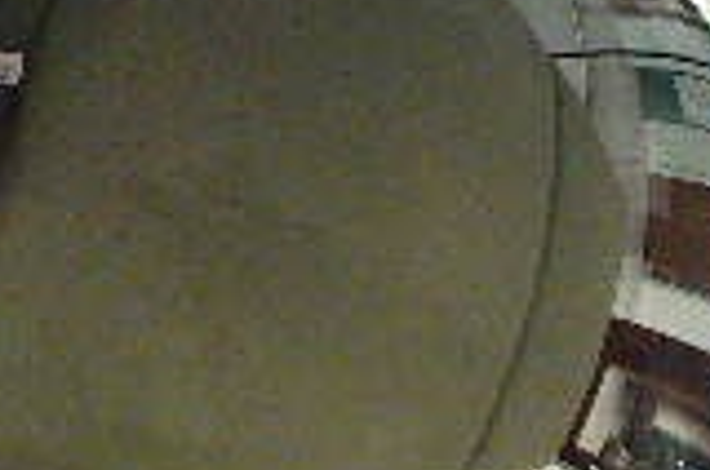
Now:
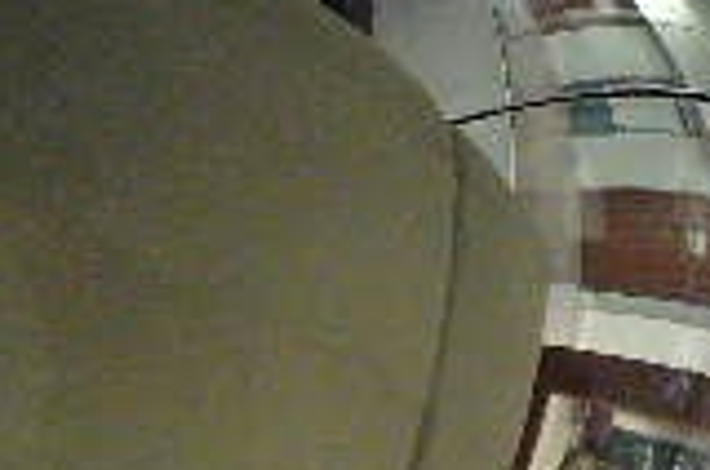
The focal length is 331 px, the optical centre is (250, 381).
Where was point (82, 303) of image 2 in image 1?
[262, 80]
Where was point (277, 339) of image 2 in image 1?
[427, 173]
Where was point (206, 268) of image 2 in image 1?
[373, 86]
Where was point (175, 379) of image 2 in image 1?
[341, 178]
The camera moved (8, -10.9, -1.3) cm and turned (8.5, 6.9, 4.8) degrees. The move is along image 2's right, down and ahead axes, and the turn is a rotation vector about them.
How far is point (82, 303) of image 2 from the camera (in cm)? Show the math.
Same point in image 1: (262, 80)
Lens distortion: too large to triangulate
Estimated depth ≈ 19.6 cm
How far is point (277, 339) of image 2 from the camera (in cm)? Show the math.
Same point in image 1: (427, 173)
Lens distortion: too large to triangulate
Estimated depth ≈ 27.4 cm
